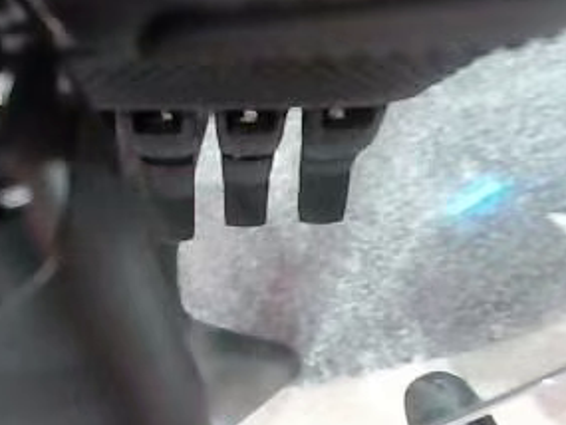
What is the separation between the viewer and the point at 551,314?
0.567m

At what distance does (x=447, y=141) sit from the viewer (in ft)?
1.959

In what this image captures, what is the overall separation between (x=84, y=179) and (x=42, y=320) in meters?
0.014

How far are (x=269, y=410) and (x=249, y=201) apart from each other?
0.553 meters

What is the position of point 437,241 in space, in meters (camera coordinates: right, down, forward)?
(0.144, 0.030, 0.604)

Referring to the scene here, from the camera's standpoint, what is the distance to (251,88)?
0.242 ft

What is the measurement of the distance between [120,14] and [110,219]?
0.77 inches

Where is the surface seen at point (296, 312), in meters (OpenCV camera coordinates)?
(0.013, 0.112, 0.668)

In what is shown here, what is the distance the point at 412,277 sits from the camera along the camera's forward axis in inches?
24.15

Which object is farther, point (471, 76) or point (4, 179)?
point (471, 76)

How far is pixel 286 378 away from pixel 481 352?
19.8 centimetres

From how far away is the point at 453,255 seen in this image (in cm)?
59.8

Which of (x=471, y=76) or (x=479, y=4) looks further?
(x=471, y=76)

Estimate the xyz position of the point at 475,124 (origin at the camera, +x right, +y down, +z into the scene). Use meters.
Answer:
(0.168, -0.077, 0.586)

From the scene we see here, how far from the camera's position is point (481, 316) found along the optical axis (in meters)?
0.588

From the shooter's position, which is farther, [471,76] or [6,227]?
[471,76]

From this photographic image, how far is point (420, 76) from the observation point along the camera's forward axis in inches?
2.94

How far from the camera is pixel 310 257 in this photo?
0.662 m

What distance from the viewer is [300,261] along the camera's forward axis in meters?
0.668

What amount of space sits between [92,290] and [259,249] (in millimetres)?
638

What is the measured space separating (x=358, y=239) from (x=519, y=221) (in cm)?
14.6
